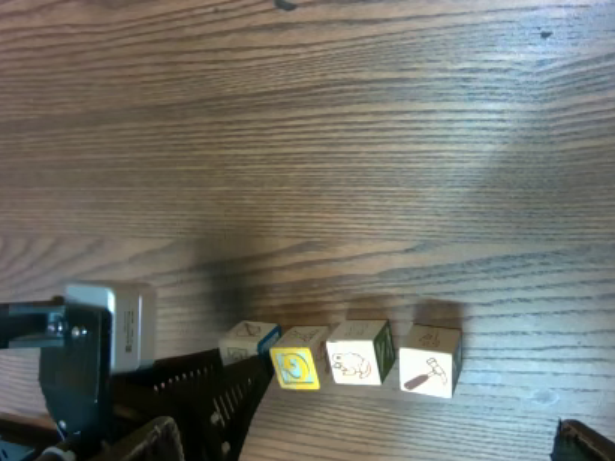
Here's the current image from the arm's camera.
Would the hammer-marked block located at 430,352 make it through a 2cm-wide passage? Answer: Nope
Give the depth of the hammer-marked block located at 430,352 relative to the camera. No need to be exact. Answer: About 27cm
